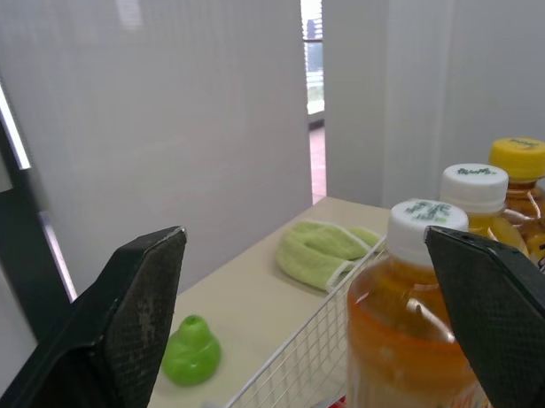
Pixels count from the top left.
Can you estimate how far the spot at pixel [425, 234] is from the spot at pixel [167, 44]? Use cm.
Approximately 68.0 centimetres.
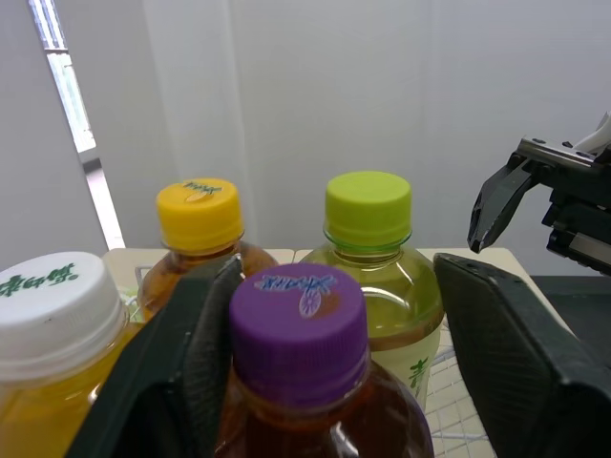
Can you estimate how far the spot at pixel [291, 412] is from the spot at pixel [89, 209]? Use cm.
Approximately 103.0 centimetres.
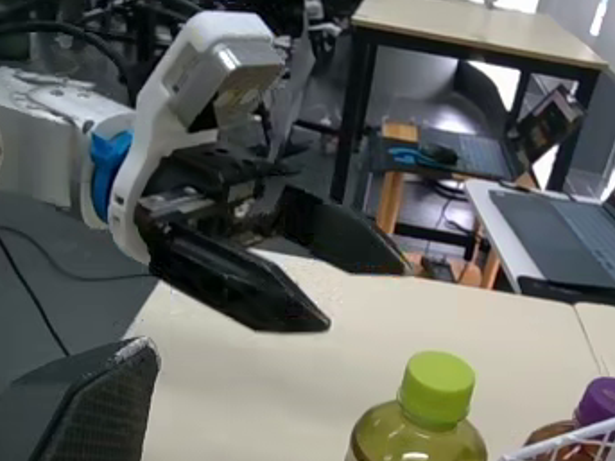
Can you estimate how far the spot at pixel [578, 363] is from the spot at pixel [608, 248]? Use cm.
Approximately 56.4 centimetres.
